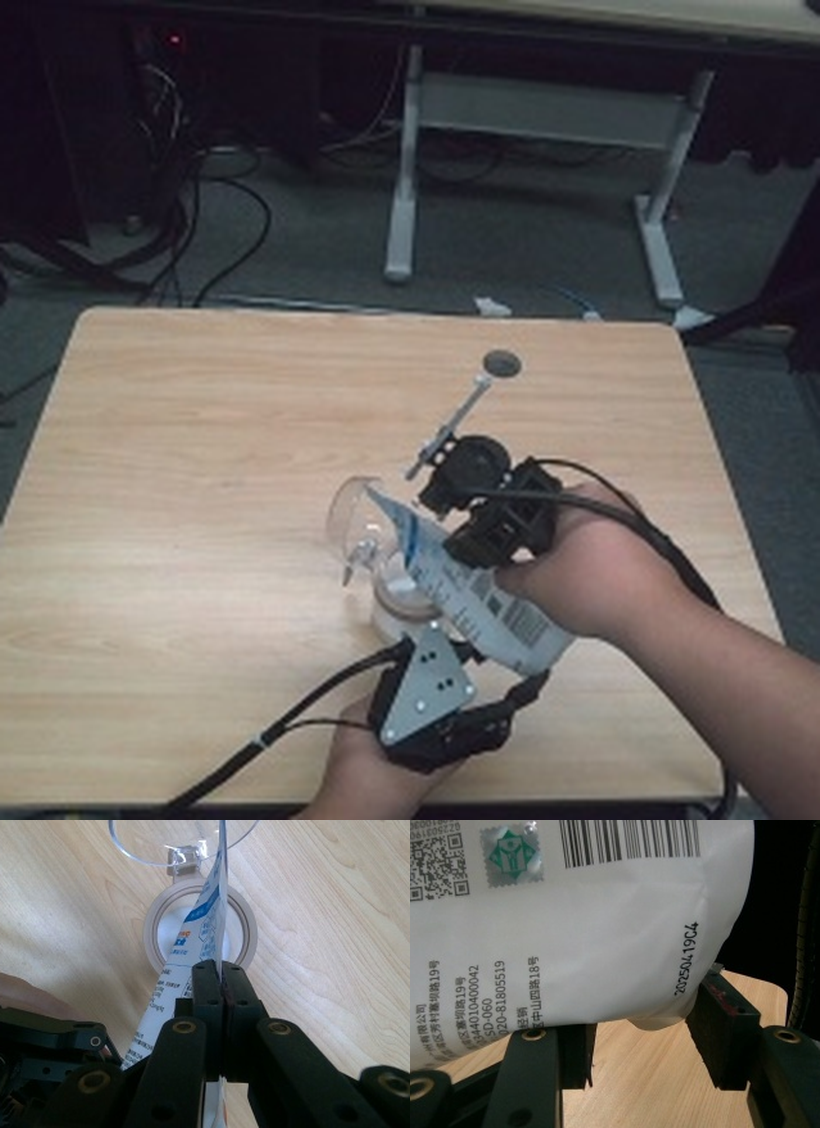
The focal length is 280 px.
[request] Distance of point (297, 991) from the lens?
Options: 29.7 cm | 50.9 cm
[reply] 29.7 cm
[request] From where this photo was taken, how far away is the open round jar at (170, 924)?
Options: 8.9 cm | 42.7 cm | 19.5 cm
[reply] 19.5 cm
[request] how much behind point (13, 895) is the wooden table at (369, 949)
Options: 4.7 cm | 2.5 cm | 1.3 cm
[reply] 4.7 cm
